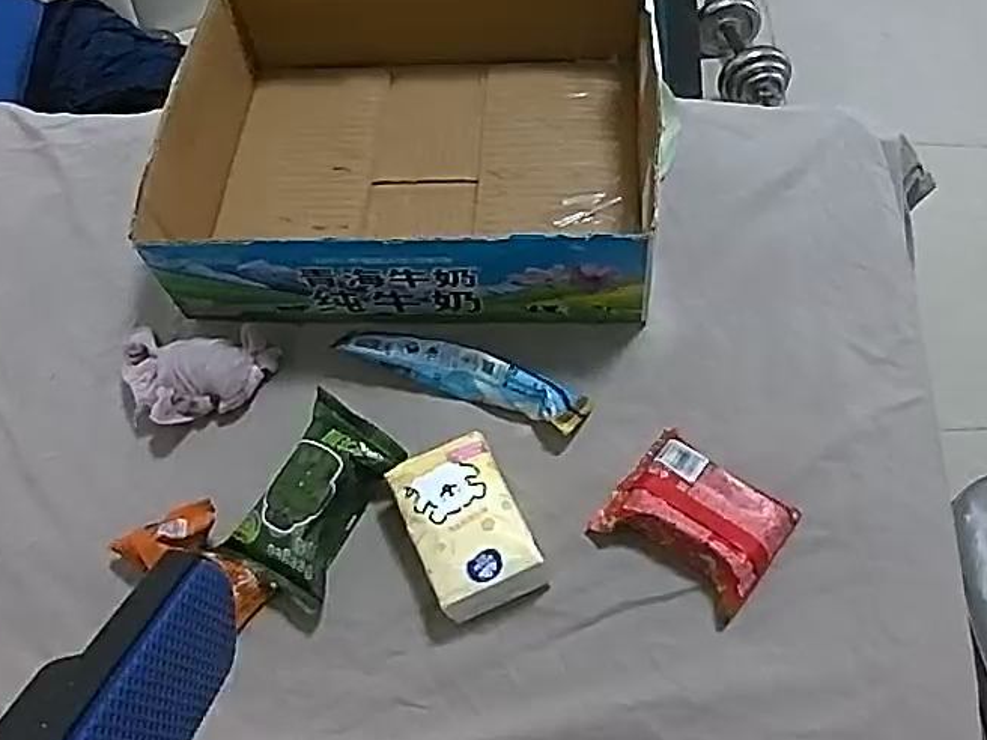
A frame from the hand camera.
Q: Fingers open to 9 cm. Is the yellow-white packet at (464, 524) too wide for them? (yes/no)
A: No.
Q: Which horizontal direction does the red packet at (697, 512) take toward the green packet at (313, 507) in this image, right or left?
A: left
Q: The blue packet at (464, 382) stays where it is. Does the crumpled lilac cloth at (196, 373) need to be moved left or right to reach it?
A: right
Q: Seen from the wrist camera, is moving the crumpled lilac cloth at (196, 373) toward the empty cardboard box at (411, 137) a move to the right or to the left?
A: right
